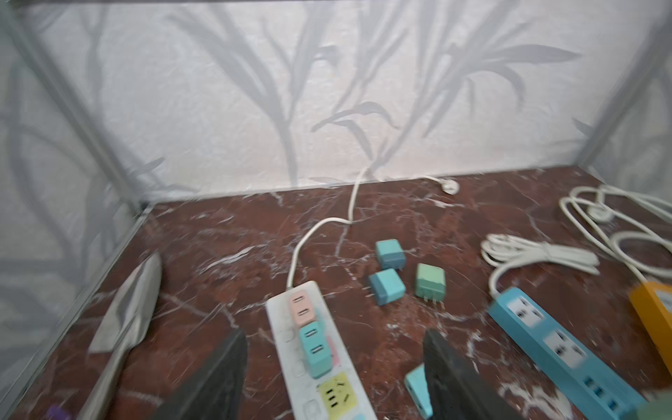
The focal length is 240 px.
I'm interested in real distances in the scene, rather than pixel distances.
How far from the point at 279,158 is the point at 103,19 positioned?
369mm

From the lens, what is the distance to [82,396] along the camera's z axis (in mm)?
295

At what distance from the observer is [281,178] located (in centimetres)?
62.1

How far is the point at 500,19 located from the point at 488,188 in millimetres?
332

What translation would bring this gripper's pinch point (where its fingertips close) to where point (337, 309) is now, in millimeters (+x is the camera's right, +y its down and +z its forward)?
(4, 98, 275)

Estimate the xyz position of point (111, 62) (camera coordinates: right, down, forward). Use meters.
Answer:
(-0.416, -0.256, 0.439)

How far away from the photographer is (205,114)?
51.0 centimetres

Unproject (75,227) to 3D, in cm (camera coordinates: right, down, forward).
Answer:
(-50.7, 3.4, 45.9)

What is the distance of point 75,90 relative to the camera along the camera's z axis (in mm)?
456

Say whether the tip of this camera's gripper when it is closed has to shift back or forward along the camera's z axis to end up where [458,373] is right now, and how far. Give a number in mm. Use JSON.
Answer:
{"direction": "back", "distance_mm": 25}

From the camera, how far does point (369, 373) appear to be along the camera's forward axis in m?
0.30

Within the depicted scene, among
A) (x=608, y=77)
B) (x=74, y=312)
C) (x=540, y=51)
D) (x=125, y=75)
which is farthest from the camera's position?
(x=608, y=77)

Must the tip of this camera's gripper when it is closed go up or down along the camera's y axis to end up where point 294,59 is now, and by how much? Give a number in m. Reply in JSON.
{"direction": "up", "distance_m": 0.328}

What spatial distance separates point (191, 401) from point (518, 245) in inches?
19.68

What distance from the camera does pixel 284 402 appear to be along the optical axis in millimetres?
286

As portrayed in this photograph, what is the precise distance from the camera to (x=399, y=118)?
566 mm

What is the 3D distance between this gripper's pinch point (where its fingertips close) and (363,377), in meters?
0.26

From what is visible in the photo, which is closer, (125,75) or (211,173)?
(125,75)

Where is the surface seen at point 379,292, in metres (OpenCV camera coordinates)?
(0.069, 0.120, 0.359)

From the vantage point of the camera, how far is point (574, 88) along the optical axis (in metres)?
0.57

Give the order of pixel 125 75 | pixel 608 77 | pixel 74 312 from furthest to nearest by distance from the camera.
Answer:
pixel 608 77 > pixel 125 75 > pixel 74 312

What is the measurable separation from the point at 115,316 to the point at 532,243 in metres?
0.69

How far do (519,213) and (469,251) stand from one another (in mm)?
183

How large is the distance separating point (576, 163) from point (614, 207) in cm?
20.5

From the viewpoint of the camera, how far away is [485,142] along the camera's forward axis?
0.63 m

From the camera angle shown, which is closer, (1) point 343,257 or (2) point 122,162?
(1) point 343,257

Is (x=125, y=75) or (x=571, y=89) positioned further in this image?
(x=571, y=89)
